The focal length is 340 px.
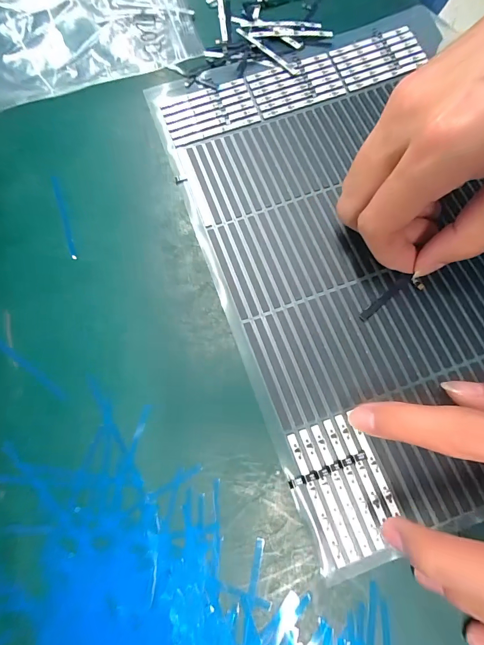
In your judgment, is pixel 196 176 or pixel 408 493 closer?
pixel 408 493

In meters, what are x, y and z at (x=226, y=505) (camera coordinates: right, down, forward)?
(-0.008, 0.088, 0.164)

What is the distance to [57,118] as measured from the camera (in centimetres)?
22.9

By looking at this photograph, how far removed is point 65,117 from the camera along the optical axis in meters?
0.230

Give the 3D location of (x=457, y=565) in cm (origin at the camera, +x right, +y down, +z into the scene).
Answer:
(7.3, 8.3, 11.6)

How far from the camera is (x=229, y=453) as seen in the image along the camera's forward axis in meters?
0.170

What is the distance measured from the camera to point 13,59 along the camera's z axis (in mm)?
233

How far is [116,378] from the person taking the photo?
18.0 centimetres

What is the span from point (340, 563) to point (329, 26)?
341 mm

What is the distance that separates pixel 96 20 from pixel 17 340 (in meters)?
0.244

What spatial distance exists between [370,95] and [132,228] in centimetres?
18.6

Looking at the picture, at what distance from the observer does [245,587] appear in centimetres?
15.3

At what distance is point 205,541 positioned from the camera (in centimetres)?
16.0

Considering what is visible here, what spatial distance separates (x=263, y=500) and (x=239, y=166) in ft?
0.646

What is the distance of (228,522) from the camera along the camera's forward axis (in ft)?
0.530

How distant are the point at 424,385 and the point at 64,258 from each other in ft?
0.704

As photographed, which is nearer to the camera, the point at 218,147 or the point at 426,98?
the point at 426,98

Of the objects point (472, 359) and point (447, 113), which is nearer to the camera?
point (447, 113)

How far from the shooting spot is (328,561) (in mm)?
155

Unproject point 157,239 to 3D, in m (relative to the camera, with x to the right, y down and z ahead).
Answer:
(-0.051, -0.050, 0.207)

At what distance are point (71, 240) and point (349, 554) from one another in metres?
0.224

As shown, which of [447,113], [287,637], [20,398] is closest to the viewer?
[447,113]

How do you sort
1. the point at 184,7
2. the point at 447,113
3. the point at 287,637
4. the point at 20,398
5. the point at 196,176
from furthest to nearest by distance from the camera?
the point at 184,7 → the point at 196,176 → the point at 20,398 → the point at 287,637 → the point at 447,113
